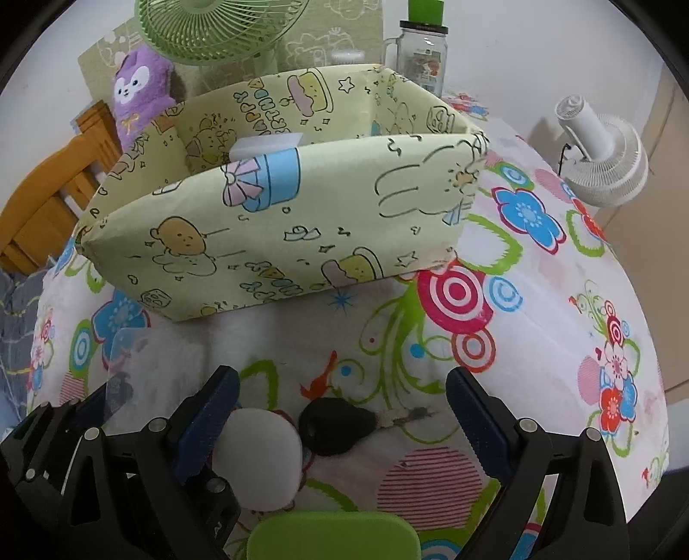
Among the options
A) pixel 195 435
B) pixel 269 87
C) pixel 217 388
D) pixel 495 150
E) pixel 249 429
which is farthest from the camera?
pixel 495 150

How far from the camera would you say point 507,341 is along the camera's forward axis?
14.3cm

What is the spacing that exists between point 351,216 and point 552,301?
0.540ft

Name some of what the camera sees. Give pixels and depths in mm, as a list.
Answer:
- black key (336, 424): 125 mm
- flowery tablecloth (538, 323): 146 mm

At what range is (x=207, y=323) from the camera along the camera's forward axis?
0.521ft

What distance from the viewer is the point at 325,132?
0.662ft

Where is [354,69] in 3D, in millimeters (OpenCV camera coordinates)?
(9, -184, 158)

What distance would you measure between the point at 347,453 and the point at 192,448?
81 millimetres

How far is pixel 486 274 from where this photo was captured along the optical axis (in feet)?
0.547

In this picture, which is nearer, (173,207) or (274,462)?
(173,207)

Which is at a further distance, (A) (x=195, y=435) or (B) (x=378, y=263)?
(B) (x=378, y=263)

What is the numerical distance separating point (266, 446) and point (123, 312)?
6.69 inches

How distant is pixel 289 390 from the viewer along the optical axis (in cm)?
13.7

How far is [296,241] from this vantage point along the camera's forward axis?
112 mm

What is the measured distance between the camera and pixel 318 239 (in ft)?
0.374

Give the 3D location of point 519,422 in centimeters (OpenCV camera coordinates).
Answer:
(5.8, 4.2, 6.5)

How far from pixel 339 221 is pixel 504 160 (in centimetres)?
26.6

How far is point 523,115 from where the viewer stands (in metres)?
0.448
